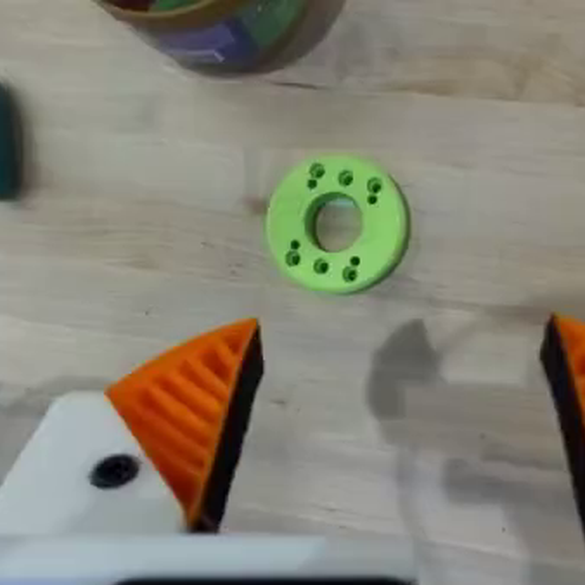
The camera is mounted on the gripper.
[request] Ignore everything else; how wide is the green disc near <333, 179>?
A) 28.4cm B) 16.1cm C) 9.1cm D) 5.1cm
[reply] C
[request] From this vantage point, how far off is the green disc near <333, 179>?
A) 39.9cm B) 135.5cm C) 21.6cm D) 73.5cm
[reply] A
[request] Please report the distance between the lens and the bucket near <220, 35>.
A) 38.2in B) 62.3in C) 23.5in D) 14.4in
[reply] D
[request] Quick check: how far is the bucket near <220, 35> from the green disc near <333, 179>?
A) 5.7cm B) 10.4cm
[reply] B
